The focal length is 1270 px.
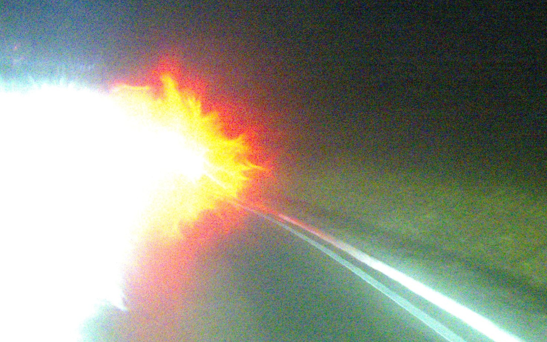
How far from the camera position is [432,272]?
13.9 m

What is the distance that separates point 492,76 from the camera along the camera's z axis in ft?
90.2

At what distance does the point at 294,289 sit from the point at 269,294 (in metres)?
0.71

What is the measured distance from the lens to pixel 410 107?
36817 mm

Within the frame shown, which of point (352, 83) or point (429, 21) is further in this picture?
point (352, 83)

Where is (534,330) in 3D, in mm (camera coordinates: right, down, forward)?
(2015, 1223, 9795)

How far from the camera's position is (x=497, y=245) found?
654 inches

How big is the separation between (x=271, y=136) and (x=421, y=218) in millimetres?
32995

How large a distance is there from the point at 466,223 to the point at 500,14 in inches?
435

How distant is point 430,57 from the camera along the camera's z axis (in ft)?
111

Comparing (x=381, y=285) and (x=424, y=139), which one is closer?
(x=381, y=285)

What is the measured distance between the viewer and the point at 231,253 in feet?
56.6

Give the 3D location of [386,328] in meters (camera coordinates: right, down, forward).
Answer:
(0.96, 1.33, 10.76)

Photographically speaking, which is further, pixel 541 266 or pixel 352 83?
pixel 352 83

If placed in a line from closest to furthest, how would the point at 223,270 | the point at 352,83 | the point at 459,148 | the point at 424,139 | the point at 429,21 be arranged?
the point at 223,270 → the point at 459,148 → the point at 424,139 → the point at 429,21 → the point at 352,83

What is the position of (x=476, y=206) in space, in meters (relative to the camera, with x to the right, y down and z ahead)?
(3.20, 0.56, 19.98)

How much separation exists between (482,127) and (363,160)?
6.98 m

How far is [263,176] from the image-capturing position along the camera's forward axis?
144 feet

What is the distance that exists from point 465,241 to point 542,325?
27.1ft

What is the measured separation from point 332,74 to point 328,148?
6683 mm

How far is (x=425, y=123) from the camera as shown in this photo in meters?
32.9

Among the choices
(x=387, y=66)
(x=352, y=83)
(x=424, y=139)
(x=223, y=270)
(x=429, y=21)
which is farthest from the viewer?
(x=352, y=83)

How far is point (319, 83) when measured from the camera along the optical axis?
49.2m
